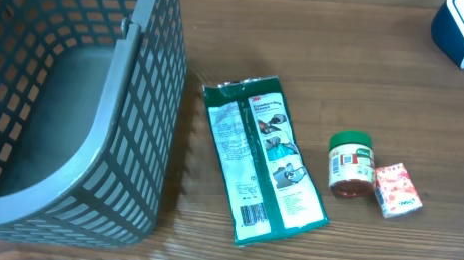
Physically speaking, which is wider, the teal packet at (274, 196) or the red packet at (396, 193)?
teal packet
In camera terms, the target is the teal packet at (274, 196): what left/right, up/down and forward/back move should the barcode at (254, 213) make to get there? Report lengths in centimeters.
right by 2.9 / up by 2.3 / forward by 1.3
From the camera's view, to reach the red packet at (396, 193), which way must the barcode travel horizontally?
right
